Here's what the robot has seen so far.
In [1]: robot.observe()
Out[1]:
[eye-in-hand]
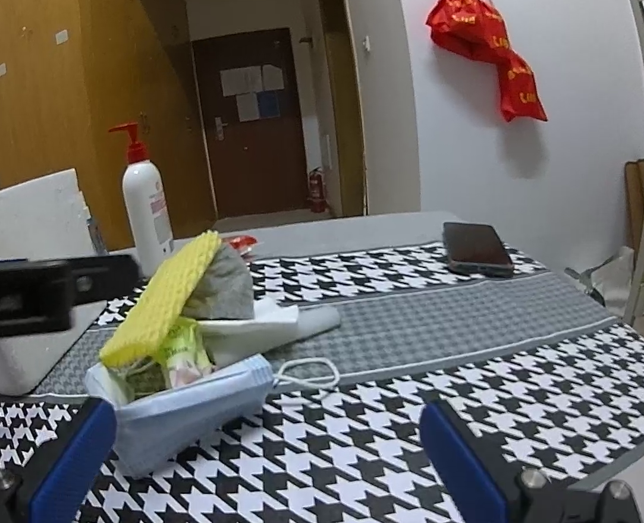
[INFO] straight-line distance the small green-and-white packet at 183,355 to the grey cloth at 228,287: 3.8 in
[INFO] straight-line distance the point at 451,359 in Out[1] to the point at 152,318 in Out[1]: 8.0 in
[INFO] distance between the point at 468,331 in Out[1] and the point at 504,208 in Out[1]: 54.5 in
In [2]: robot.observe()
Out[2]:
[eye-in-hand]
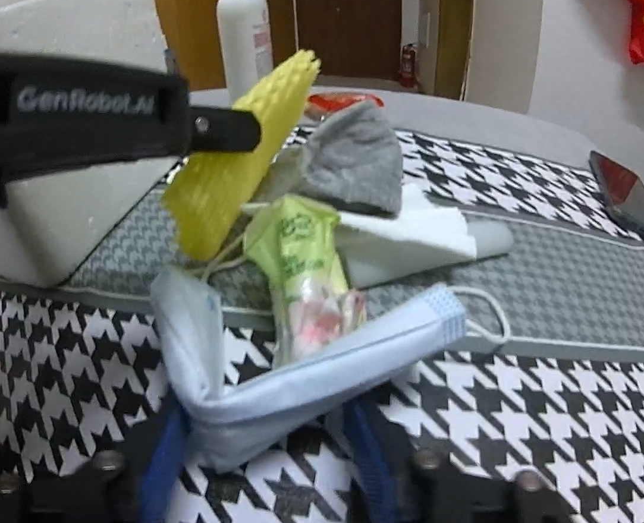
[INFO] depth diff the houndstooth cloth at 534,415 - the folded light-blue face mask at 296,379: 1.4 in
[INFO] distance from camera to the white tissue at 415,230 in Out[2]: 7.0 in
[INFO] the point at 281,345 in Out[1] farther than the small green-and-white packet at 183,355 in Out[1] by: 2.9 in
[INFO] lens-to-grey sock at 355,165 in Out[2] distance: 7.5 in
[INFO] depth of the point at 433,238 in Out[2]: 6.9 in
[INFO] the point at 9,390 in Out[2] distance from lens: 4.7 in
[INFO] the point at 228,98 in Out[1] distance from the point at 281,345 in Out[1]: 150.8 in
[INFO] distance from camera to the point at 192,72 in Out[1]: 127.2 in
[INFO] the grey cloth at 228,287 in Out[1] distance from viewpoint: 11.3 in
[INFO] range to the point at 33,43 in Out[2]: 4.5 in
